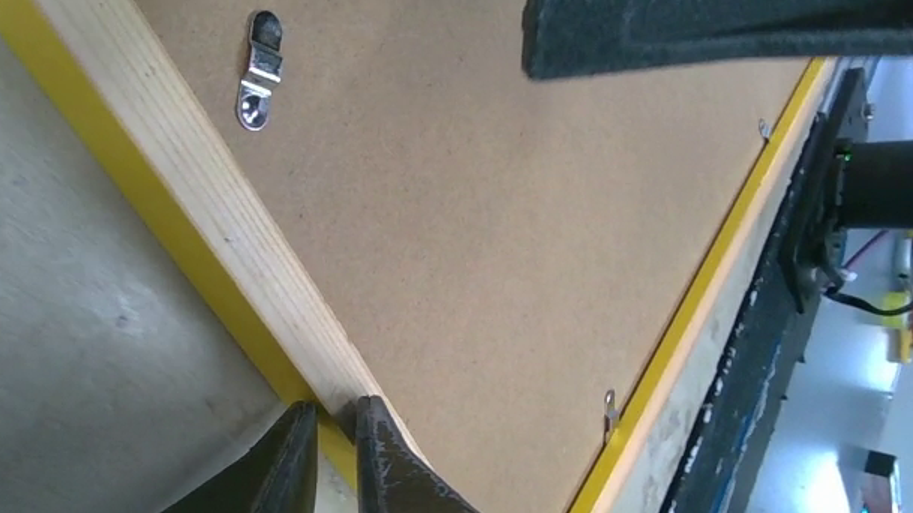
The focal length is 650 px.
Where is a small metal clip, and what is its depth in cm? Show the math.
Location: (261, 78)
Edges: (251, 130), (272, 13)
Apparent size = sqrt((272 - 251)**2 + (130 - 13)**2) = 119 px
Physical size ~ 2.5 cm
Distance from the camera = focal length * physical size / apparent size = 650 * 2.5 / 119 = 13.7 cm
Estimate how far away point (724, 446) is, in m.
0.40
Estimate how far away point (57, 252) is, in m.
0.12
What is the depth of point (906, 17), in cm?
7.7
